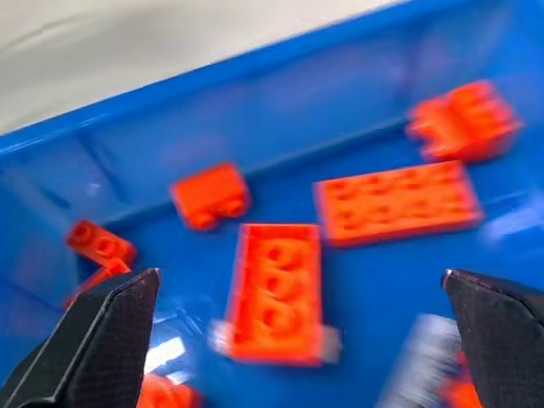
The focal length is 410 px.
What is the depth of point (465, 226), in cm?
17.7
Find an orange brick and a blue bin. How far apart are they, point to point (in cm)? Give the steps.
Orange brick: at (418, 199), depth ~ 17.7 cm
Blue bin: at (87, 162), depth ~ 17.5 cm
Gap in the image plane ~ 14.3 cm
Depth gap = 17.7 - 17.5 = 0.2 cm
Total distance = sqrt(gap in the image plane**2 + depth gap**2) = sqrt(14.3**2 + 0.2**2) = 14.3 cm
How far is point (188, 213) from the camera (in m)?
0.189
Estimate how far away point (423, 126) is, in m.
0.191
